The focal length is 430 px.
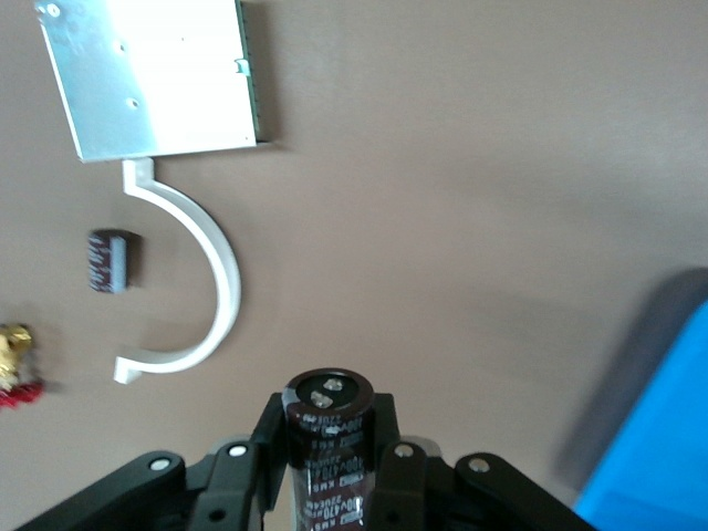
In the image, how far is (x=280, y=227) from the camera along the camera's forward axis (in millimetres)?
333

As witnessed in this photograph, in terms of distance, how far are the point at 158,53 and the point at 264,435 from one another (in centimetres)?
24.8

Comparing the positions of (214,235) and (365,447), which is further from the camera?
(214,235)

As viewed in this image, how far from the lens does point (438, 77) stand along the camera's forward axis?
285 millimetres

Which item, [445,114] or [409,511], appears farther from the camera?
[445,114]

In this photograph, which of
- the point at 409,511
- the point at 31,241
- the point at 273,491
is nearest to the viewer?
the point at 409,511

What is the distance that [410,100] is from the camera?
0.957 ft

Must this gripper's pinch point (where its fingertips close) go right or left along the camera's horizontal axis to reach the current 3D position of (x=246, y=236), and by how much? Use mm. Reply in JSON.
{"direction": "left", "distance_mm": 78}

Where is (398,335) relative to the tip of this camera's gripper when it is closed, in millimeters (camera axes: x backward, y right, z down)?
(-188, 44, -9)

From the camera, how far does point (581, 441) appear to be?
366 mm

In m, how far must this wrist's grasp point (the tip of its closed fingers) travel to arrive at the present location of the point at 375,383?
0.211

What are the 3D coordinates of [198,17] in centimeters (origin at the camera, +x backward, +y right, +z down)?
(-25.4, -9.5, -15.2)

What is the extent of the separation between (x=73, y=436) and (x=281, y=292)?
0.287m

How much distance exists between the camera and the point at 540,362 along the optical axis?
0.345 meters

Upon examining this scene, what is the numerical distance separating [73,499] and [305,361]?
27.5 cm

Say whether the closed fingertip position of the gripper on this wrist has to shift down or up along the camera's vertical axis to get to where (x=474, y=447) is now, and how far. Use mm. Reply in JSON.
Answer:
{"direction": "down", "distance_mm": 96}

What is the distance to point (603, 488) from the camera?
338 millimetres

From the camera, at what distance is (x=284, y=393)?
0.456ft

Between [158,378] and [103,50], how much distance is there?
0.899ft

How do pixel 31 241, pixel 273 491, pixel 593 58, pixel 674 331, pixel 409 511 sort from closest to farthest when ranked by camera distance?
pixel 409 511
pixel 273 491
pixel 593 58
pixel 674 331
pixel 31 241

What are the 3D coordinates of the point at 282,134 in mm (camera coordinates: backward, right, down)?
(-310, -54, -98)

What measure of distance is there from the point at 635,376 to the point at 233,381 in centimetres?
33.8

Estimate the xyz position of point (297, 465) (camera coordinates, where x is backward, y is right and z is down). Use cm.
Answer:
(-13.5, -1.9, 6.2)

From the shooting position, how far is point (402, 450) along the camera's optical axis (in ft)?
0.383

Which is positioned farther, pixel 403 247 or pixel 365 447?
pixel 403 247

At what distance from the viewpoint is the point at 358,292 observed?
13.54 inches

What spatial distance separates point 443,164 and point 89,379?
38.1cm
